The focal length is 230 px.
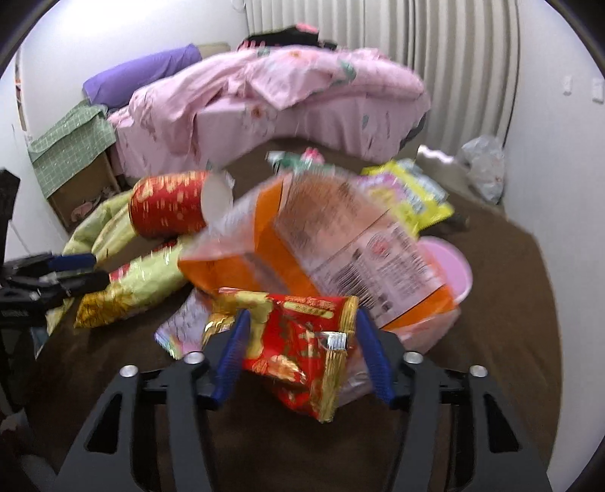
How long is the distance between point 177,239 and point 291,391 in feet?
0.517

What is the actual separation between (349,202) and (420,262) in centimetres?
6.0

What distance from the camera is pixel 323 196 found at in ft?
0.496

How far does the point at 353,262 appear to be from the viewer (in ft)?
0.455

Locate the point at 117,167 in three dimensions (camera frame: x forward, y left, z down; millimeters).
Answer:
(1280, 1423, -671)

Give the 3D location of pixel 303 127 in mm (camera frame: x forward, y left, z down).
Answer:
(395, 0, -240)

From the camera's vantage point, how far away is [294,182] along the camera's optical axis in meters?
0.148

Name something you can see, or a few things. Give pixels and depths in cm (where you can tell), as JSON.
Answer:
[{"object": "pink bowl", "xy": [454, 265], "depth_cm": 12.6}, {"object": "orange clear bag", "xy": [340, 242]}]

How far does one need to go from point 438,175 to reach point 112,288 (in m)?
1.794

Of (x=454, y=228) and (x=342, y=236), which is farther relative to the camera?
(x=454, y=228)

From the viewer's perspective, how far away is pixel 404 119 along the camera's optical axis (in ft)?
2.393

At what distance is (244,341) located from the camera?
9.9 centimetres

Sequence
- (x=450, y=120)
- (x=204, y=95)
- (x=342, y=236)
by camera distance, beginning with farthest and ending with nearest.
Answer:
(x=450, y=120)
(x=204, y=95)
(x=342, y=236)

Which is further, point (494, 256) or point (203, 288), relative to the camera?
point (494, 256)

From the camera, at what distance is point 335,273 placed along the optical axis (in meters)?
0.144

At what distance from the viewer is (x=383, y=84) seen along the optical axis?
1.401 feet

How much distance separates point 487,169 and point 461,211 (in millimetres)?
1378

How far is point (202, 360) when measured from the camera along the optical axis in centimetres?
7.0
